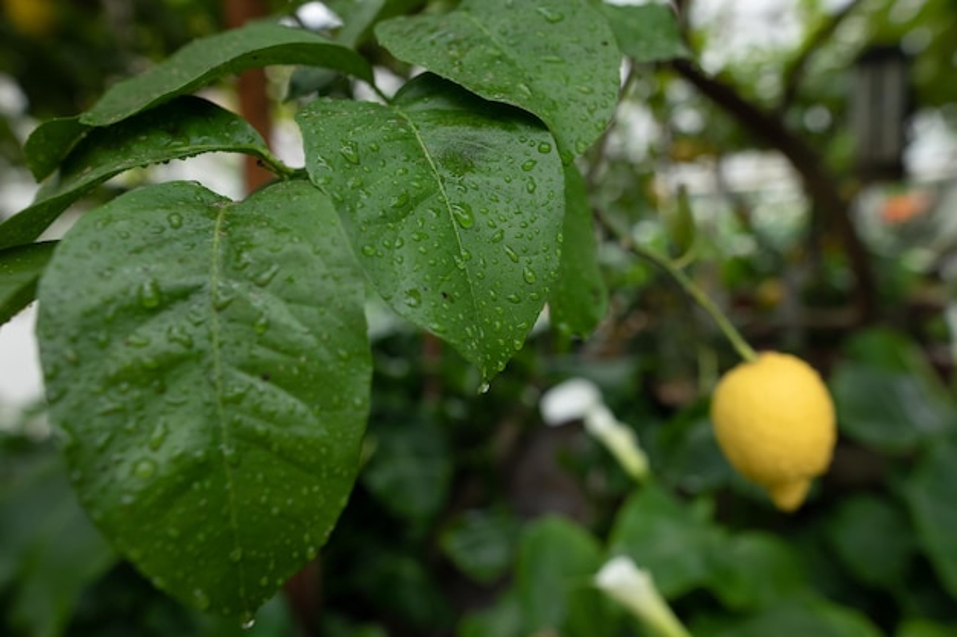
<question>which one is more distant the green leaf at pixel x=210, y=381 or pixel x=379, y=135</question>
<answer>pixel x=379, y=135</answer>
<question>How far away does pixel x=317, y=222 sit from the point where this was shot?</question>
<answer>about 11.4 inches</answer>
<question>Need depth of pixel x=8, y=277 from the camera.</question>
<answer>about 11.6 inches</answer>
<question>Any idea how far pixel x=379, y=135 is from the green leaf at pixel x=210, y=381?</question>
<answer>about 3.9 inches</answer>
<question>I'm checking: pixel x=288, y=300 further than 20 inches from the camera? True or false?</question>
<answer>false</answer>
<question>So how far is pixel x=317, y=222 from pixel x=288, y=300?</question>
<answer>about 1.0 inches</answer>
